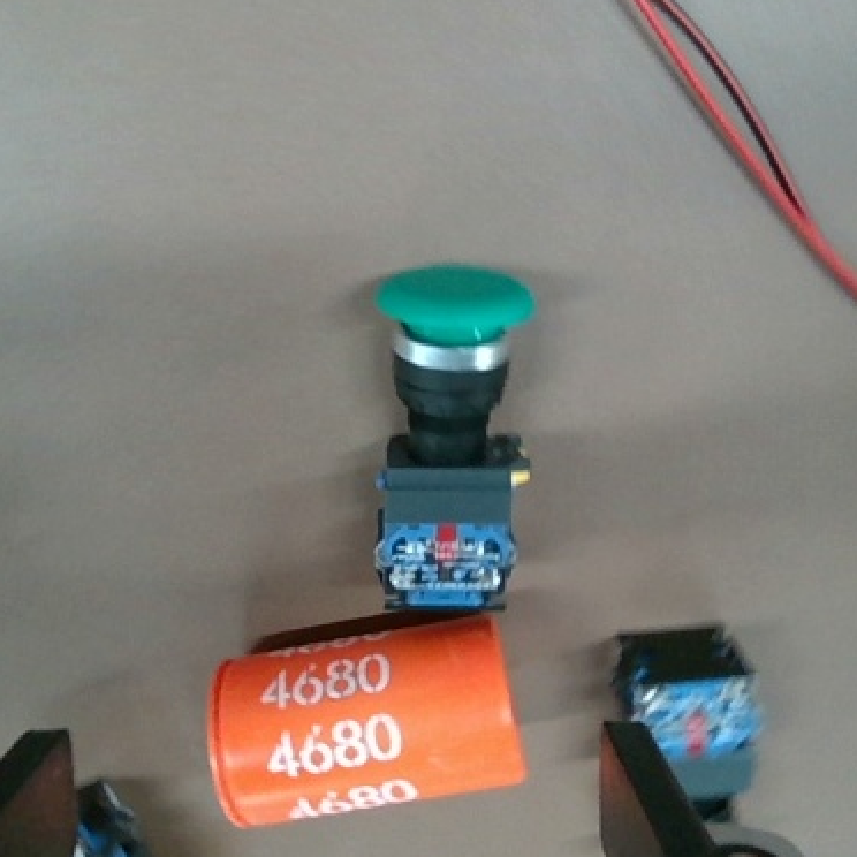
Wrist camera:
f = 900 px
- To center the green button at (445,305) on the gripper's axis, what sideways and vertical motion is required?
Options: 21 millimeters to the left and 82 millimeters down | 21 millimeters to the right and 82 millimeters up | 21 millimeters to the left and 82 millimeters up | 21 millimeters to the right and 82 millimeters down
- 21 millimeters to the right and 82 millimeters up
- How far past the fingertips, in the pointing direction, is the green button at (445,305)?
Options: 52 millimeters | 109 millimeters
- 52 millimeters
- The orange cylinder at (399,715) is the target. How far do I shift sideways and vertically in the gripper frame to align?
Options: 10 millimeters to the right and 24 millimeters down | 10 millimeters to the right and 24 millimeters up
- 10 millimeters to the right and 24 millimeters down
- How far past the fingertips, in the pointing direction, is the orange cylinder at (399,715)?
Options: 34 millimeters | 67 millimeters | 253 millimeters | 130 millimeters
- 67 millimeters
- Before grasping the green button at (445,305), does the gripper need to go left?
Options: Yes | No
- No
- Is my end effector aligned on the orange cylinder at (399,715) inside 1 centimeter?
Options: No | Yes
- No
